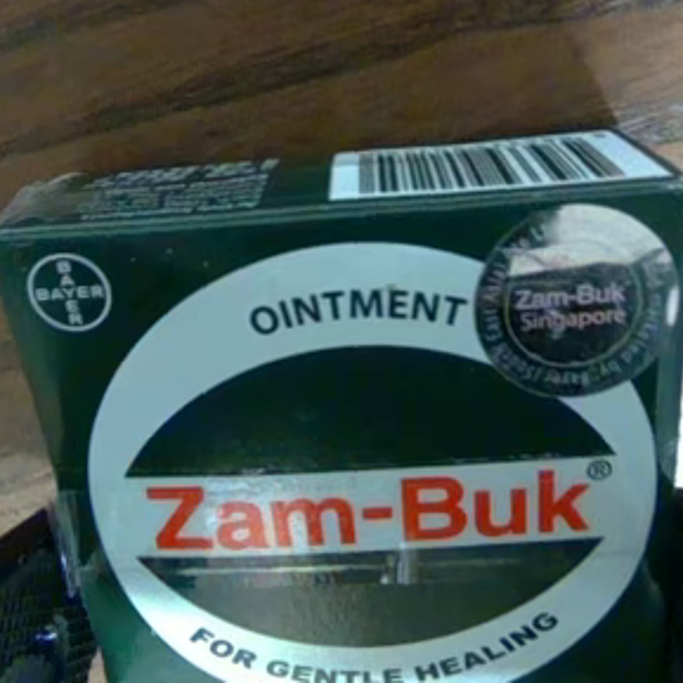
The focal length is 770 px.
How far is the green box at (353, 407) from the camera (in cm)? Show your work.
Physical span: about 6.2 cm
Edges: (38, 410), (676, 404)
Span in the image = sqrt((676 - 38)^2 + (410 - 404)^2) = 638 px
Distance = focal length * physical span / span in the image = 770 * 6.2 / 638 = 7.5 cm
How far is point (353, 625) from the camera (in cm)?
8.2
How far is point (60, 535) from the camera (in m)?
0.081
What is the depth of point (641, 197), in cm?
6.7
